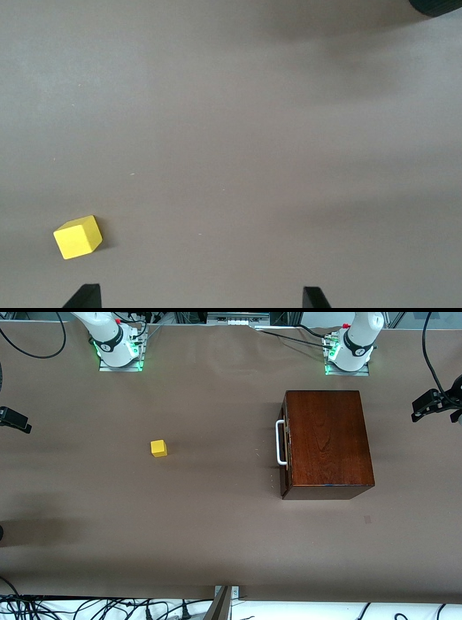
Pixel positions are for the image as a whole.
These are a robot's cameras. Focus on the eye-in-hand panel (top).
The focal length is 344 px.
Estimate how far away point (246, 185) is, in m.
0.566
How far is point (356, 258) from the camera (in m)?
0.590
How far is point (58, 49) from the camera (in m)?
0.526
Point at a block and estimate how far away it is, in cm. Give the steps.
Location: (77, 237)
Opposite edges: (58, 245), (99, 229)
Size in pixels = sqrt((99 - 58)**2 + (245 - 229)**2) = 44 px
Actual size ~ 6.7 cm
Depth = focal length * actual size / size in pixels = 344 * 6.7 / 44 = 52.4 cm
